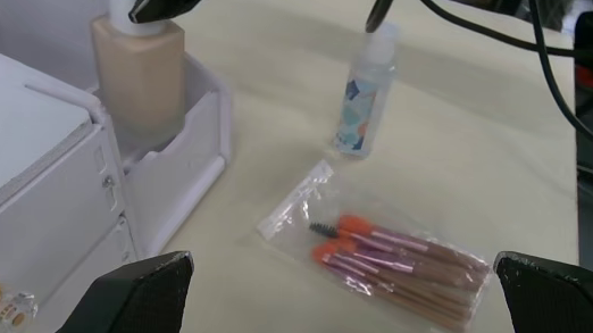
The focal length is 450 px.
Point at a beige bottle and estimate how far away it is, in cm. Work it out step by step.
Pixel: (140, 57)
Edge pixels: (95, 56), (182, 54)
Apparent span = sqrt((182 - 95)**2 + (56 - 54)**2) = 87 px
Real span ~ 4.4 cm
Distance from the camera = focal length * real span / apparent span = 450 * 4.4 / 87 = 22.8 cm
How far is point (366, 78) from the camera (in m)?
0.319
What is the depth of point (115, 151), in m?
0.197
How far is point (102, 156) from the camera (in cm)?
19.0
